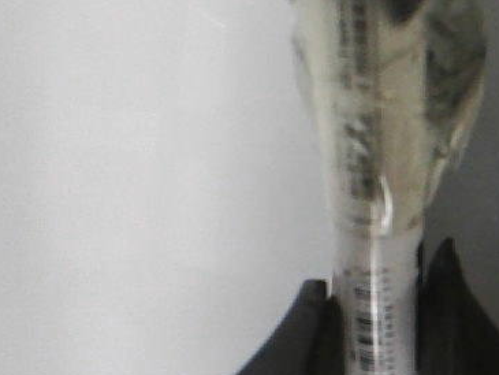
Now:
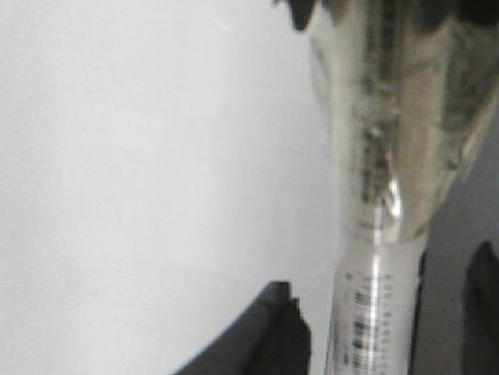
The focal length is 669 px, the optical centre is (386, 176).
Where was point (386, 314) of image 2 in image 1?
moved
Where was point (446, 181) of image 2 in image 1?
moved
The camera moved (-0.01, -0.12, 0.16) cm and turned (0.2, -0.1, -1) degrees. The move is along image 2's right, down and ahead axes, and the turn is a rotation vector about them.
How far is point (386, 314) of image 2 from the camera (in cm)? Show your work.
In image 1: it moved, so can't triangulate
Estimated depth: about 10.9 cm
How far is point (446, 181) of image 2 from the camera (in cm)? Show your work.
In image 1: it moved, so can't triangulate
Estimated depth: about 10.8 cm
